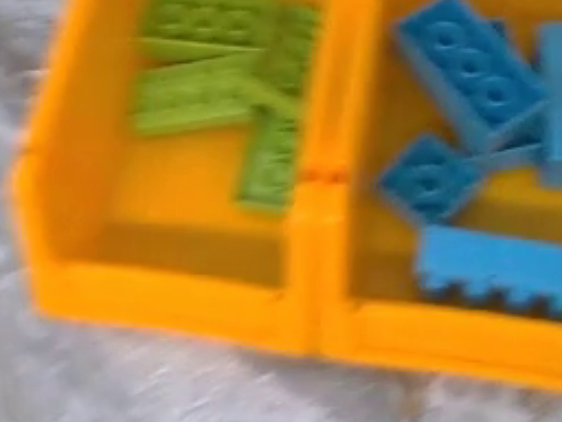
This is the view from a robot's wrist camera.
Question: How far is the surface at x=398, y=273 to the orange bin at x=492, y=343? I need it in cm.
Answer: The distance from the surface at x=398, y=273 to the orange bin at x=492, y=343 is 6.2 centimetres.

